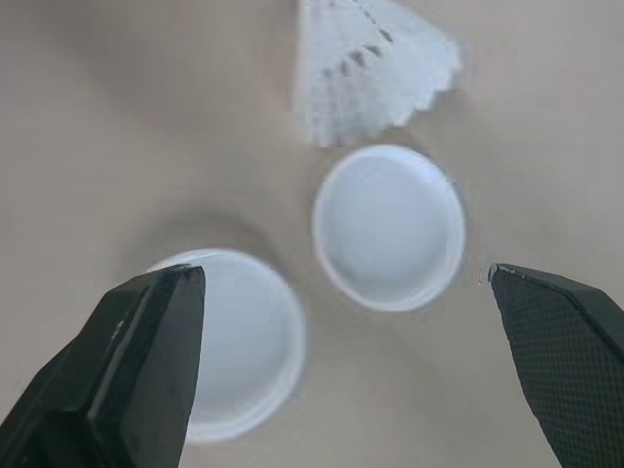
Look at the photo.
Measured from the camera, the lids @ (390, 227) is 0.187 m away.
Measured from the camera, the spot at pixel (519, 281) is 0.091 m away.
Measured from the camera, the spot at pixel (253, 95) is 0.178 m away.
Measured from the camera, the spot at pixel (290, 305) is 0.169 m away.
